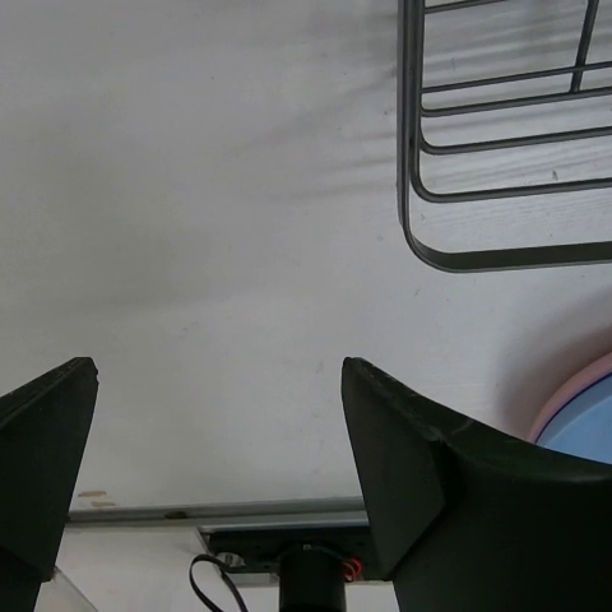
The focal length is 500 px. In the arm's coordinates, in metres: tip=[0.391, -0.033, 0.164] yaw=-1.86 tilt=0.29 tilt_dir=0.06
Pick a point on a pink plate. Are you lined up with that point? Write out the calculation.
Pink plate: pixel (569, 389)
Where the gripper would land: (252, 185)
Error right in the picture ≈ 0.199 m
Error up in the picture ≈ -0.118 m
Picture right, in the arm's axes = (cos(yaw), sin(yaw)) = (cos(-1.86), sin(-1.86)) = (-0.285, -0.958)
Picture up, in the arm's axes = (-sin(yaw), cos(yaw)) = (0.958, -0.285)
Move = error right · picture right + error up · picture up = 0.199 · (-0.285, -0.958) + (-0.118) · (0.958, -0.285) = (-0.170, -0.157) m
New position = tip + move = (0.391, -0.033) + (-0.170, -0.157) = (0.221, -0.190) m
Length of the move = √((-0.170)² + (-0.157)²) = 0.231 m
Lined up (within 0.02 m)? 0.231 ≥ 0.02, so no
